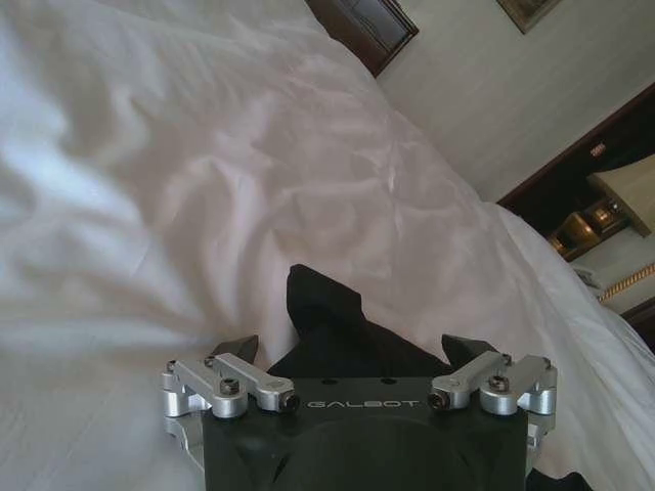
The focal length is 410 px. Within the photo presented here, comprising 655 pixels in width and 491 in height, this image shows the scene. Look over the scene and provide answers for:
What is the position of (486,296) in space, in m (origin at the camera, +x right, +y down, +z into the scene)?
(0.227, 0.065, 0.581)

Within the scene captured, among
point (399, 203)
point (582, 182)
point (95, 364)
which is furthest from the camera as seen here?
point (582, 182)

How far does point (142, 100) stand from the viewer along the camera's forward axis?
0.264 meters

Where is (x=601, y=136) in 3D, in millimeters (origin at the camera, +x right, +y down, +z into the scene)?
(2103, -887, 3097)

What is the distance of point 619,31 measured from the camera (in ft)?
9.366

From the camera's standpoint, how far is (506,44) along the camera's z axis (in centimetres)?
295.4

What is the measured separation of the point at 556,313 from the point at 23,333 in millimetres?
952

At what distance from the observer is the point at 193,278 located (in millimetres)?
191

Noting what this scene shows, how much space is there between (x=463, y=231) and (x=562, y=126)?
10.110 feet

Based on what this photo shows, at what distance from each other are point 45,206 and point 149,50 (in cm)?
19.0

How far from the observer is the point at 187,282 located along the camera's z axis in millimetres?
187

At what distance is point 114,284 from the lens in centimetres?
16.2

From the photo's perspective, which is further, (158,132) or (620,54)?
(620,54)

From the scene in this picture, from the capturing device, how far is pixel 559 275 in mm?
1176

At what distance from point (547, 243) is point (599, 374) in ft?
1.923

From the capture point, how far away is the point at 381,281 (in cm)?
34.7

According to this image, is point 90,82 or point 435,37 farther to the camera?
point 435,37

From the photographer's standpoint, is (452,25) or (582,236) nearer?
(582,236)

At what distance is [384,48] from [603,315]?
219.3 centimetres

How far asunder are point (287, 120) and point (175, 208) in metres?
0.268

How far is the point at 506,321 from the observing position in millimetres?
571

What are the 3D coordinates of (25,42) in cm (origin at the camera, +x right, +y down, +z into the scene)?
(-15.3, -10.5, 20.1)

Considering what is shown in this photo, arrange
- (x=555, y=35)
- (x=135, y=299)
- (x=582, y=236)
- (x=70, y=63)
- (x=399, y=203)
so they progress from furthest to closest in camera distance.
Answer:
(x=555, y=35)
(x=582, y=236)
(x=399, y=203)
(x=70, y=63)
(x=135, y=299)
